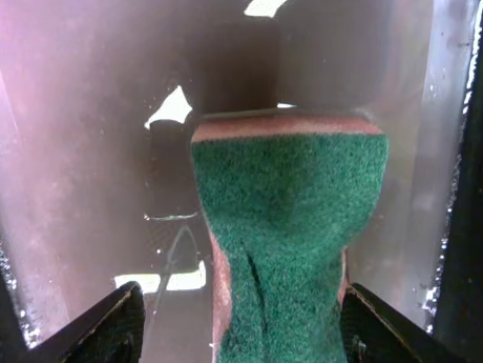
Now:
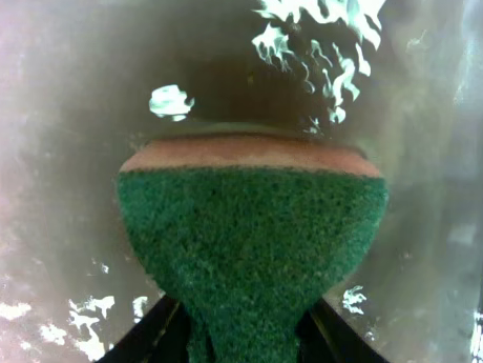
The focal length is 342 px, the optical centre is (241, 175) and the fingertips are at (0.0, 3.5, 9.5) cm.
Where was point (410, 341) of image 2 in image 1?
[379, 287]
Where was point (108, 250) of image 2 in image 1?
[143, 201]
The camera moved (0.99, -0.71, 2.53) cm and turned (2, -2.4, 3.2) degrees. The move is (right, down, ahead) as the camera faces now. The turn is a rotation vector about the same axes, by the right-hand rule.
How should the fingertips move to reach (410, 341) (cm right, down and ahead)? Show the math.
In image 1: (379, 287)
Lens distortion: small
Corrected for the turn = (379, 287) rotated by (-2, 2.4, -3.2) degrees = (404, 294)
Shift in y = 294 - 341 = -47 px
Pixels from centre = 294 - 175 = 119 px
Depth = (focal length * move down - pixels from centre * move ahead) / shift = (342 * (-0.71) - 119 * 2.53) / (-47) = (-242.82 - 301.07) / (-47) = -543.89 / (-47) = 11.6 cm
Right of the camera = (x - centre x) * depth / focal length = (410 - 241) * 11.6 / 342 = 5.7 cm
Down from the camera = (y - centre y) * depth / focal length = (341 - 175) * 11.6 / 342 = 5.6 cm
Offset = (right, down, depth) - fingertips = (5.7, 5.6, 11.6) - (0.0, 3.5, 9.5) = (5.7, 2.1, 2.1) cm
Would closing now pinch that exact spot? no
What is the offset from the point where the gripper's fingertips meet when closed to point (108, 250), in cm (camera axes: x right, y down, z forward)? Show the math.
In image 1: (143, 201)
Lens distortion: small
Corrected for the turn = (143, 201) rotated by (-2, 2.4, -3.2) degrees = (160, 218)
Shift in x = 160 - 108 = 52 px
Pixels from centre = 160 - 241 = -81 px
Depth = (focal length * move right - pixels from centre * move ahead) / shift = (342 * 0.99 - (-81) * 2.53) / 52 = (338.58 - (-204.93)) / 52 = 543.51 / 52 = 10.5 cm
Right of the camera = (x - centre x) * depth / focal length = (108 - 241) * 10.5 / 342 = -4.1 cm
Down from the camera = (y - centre y) * depth / focal length = (250 - 175) * 10.5 / 342 = 2.3 cm
Offset = (right, down, depth) - fingertips = (-4.1, 2.3, 10.5) - (0.0, 3.5, 9.5) = (-4.1, -1.2, 1.0) cm
Would closing now pinch that exact spot? maybe
